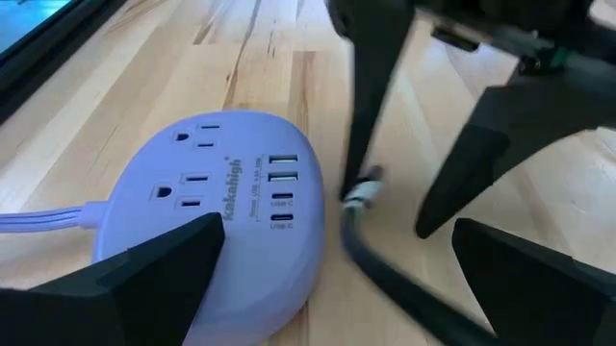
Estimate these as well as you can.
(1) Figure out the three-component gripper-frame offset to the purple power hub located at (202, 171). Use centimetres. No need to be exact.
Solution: 6 cm to the left, then 1 cm up, then 4 cm forward
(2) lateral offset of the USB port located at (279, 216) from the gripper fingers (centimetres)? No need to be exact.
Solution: 2 cm to the left
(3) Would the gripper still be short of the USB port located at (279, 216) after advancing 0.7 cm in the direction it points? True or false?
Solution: true
